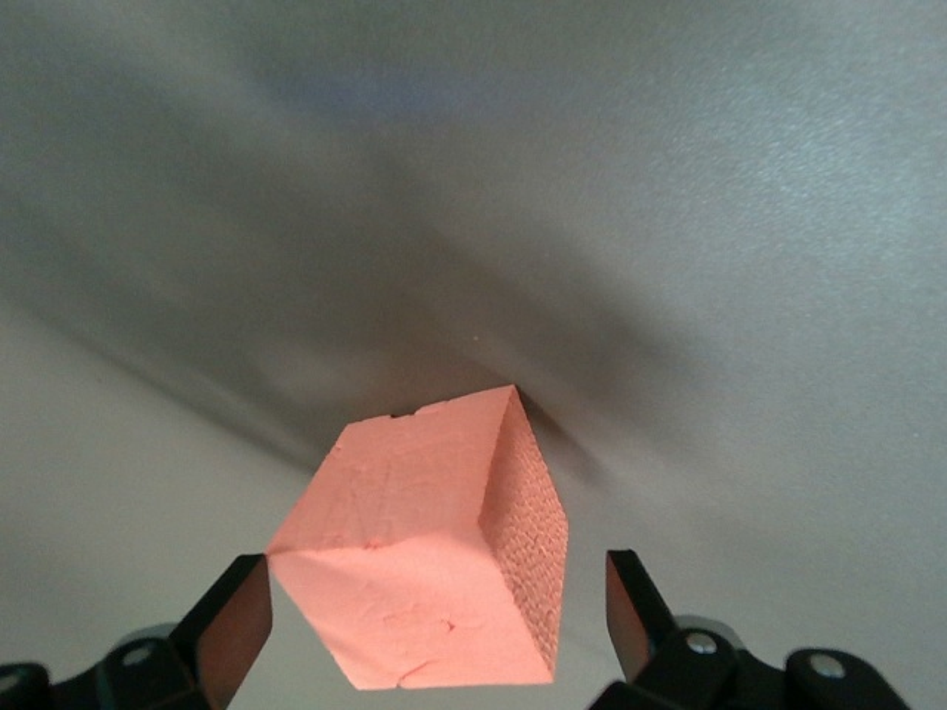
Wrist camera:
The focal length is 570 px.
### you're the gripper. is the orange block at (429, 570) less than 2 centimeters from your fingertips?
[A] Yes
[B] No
[B] No

